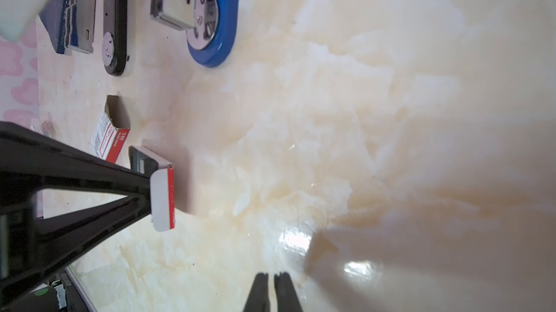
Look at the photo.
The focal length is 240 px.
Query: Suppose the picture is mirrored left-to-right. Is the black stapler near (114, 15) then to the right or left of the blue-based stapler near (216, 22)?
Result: right
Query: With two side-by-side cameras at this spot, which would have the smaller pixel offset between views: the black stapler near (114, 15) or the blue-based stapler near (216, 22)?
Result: the black stapler
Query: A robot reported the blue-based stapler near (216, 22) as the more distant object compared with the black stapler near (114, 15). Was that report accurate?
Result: no
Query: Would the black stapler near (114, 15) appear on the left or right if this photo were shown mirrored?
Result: right
